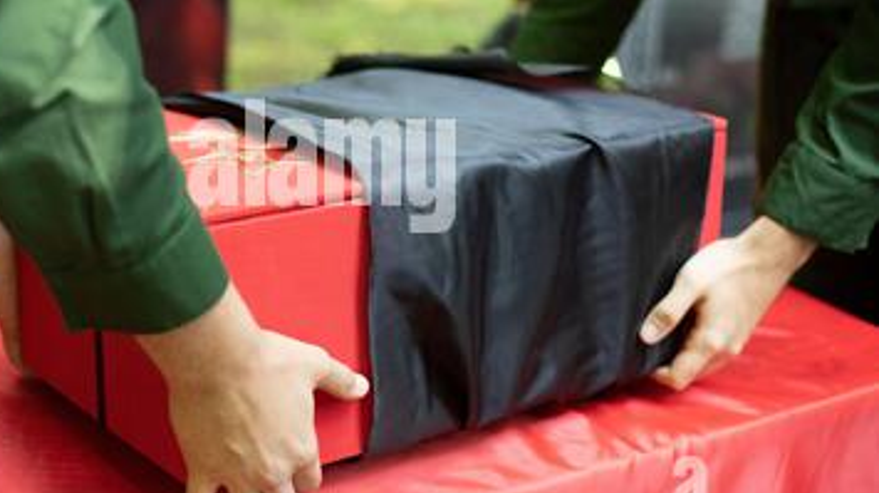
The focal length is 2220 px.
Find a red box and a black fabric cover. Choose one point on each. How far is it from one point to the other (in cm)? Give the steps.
Red box: pixel (268, 276), depth ≈ 153.8 cm
Black fabric cover: pixel (513, 239), depth ≈ 161.0 cm
Offset in the image plane ≈ 17.8 cm
Depth offset = 161.0 - 153.8 = 7.2 cm
Total distance = sqrt(offset in the image plane^2 + depth offset^2) = sqrt(17.8^2 + 7.2^2) = 19.2 cm
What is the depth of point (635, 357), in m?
1.723
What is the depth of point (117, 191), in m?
1.354
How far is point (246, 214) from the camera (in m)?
1.525
